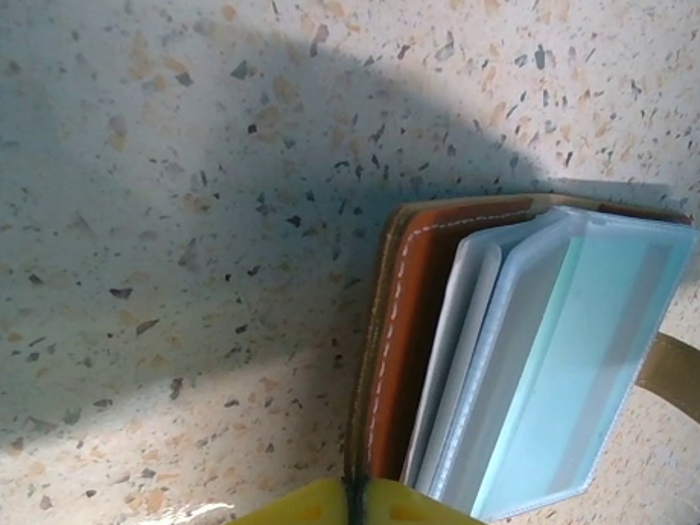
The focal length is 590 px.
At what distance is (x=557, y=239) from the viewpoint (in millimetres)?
124

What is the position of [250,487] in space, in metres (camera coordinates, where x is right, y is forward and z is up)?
(-0.021, 0.123, -0.048)

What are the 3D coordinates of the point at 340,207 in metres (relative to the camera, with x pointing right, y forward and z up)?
(-0.002, 0.108, 0.010)

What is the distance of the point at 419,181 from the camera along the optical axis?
11.8 cm

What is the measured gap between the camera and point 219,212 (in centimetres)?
9.4

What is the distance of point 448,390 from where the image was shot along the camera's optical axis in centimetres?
11.6

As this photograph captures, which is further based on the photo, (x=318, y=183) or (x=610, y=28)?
(x=610, y=28)

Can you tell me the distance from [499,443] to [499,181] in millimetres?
66

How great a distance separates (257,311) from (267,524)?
4.2 centimetres

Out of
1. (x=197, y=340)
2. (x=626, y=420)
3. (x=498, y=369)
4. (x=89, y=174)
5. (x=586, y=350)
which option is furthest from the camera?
(x=626, y=420)

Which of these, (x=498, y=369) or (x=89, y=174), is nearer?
(x=89, y=174)

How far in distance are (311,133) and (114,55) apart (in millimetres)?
33

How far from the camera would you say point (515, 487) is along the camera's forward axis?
0.169 meters

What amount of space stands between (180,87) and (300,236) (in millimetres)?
33

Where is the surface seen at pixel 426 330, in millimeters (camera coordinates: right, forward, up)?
(15, 112, -13)

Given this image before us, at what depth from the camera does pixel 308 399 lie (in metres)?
0.123

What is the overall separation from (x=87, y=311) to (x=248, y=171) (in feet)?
0.106

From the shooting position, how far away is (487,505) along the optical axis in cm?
16.2

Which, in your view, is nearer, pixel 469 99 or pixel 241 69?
pixel 241 69

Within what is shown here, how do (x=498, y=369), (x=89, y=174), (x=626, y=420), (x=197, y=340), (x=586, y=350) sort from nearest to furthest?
(x=89, y=174) < (x=197, y=340) < (x=498, y=369) < (x=586, y=350) < (x=626, y=420)

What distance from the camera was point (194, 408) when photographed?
10.6 centimetres

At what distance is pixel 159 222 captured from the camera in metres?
0.089

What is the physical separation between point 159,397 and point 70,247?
3.2 centimetres
